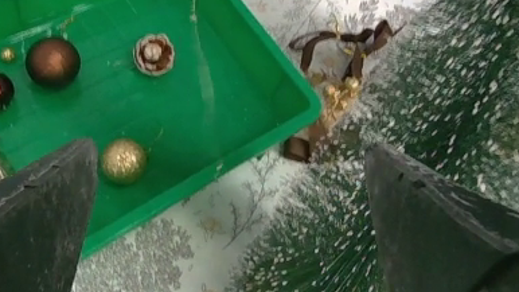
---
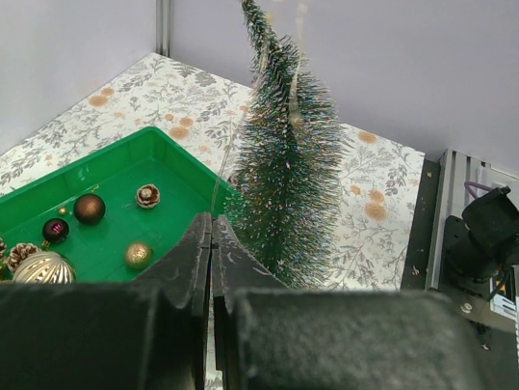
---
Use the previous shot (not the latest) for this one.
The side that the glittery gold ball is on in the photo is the left.
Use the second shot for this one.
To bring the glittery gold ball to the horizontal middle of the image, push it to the right.
